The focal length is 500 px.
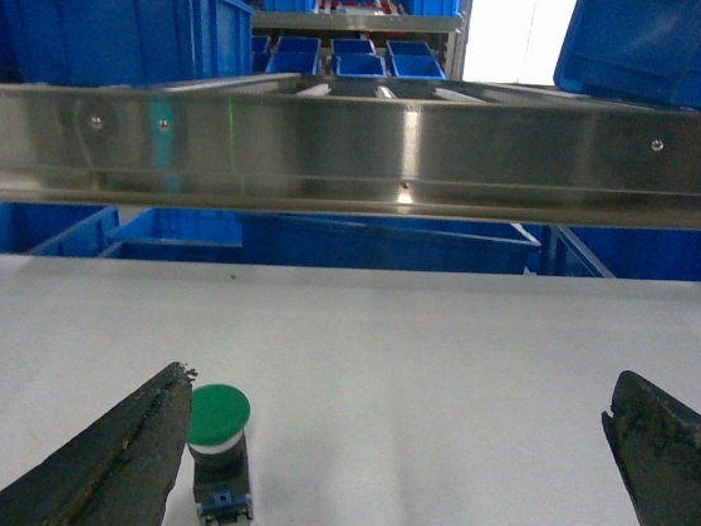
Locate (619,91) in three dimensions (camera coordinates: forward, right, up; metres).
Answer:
(0.591, 0.321, 0.206)

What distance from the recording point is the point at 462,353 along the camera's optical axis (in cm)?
41.1

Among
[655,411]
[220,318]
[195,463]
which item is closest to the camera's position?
[655,411]

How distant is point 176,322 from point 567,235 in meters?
0.640

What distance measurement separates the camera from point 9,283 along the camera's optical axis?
0.479 meters

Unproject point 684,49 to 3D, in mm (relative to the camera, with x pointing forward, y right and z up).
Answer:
(492, 331, 213)

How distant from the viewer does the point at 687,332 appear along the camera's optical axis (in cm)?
45.2

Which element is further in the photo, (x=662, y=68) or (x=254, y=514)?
(x=662, y=68)

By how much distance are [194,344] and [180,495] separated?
141 mm

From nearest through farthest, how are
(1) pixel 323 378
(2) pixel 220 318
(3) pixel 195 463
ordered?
(3) pixel 195 463 → (1) pixel 323 378 → (2) pixel 220 318

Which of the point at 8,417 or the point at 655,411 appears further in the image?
the point at 8,417

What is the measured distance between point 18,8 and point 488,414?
983 millimetres

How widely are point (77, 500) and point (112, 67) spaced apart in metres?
0.977

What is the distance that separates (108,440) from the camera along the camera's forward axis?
7.4 cm

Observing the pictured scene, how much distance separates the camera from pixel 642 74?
1.808 feet

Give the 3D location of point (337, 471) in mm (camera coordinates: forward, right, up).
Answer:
(310, -8, -130)

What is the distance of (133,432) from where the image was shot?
7.6cm

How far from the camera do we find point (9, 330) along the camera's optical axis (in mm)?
418

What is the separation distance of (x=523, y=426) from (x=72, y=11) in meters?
0.940

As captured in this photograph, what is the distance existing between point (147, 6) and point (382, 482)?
85.4 centimetres

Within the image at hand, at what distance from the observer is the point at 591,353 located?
16.49 inches

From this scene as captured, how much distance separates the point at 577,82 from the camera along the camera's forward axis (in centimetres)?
66.4

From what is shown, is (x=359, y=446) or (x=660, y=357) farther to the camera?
(x=660, y=357)
